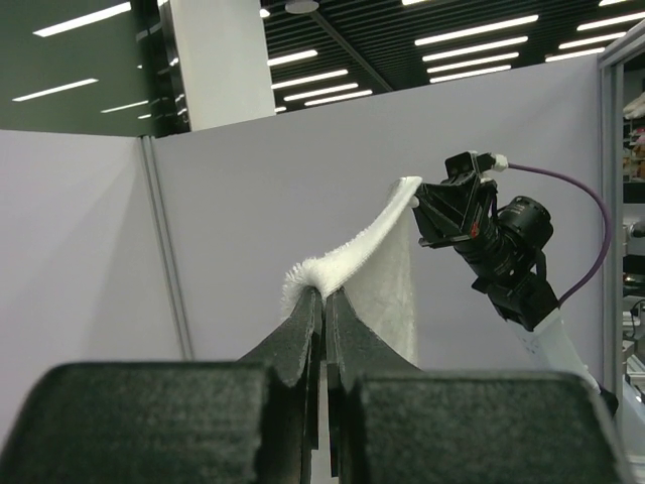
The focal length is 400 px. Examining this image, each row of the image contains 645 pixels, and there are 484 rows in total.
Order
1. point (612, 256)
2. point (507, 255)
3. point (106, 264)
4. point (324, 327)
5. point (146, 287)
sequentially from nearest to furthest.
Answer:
1. point (324, 327)
2. point (507, 255)
3. point (612, 256)
4. point (106, 264)
5. point (146, 287)

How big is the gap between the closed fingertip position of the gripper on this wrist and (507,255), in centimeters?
43.0

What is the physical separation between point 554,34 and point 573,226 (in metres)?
3.364

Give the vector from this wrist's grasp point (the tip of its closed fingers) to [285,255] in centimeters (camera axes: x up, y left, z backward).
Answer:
(-1.1, 10.3, -82.3)

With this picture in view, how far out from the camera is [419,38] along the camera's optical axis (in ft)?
10.868

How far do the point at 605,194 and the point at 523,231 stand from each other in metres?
0.378

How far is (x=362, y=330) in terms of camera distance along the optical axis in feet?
0.320

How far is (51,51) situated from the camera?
2458mm

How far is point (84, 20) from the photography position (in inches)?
102.55

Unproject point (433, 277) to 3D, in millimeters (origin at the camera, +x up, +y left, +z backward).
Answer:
(-76, -232, -872)

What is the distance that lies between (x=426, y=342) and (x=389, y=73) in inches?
141.68

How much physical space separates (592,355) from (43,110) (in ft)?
9.859

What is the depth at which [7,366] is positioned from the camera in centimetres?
68.9

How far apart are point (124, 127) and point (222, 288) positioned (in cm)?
233.1

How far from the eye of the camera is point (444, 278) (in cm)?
86.6

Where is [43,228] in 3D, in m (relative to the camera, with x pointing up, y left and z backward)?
(0.030, 0.563, -0.773)

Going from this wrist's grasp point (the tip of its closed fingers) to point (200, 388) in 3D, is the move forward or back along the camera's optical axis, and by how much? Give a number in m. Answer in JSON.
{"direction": "back", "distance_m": 0.116}

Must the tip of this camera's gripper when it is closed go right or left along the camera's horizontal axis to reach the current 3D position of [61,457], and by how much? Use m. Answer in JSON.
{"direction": "left", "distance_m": 0.019}

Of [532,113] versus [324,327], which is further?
[532,113]

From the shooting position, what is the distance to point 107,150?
0.933 m

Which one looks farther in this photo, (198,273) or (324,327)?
(198,273)

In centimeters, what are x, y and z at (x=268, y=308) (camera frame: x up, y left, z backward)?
(-16.5, 15.3, -101.3)

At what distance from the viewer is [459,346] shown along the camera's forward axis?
882mm

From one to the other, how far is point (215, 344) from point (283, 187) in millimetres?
478

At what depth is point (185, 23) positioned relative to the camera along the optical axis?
6.079 feet

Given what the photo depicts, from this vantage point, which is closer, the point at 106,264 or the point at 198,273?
the point at 106,264

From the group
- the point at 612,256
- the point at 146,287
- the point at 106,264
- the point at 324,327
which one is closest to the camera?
the point at 324,327
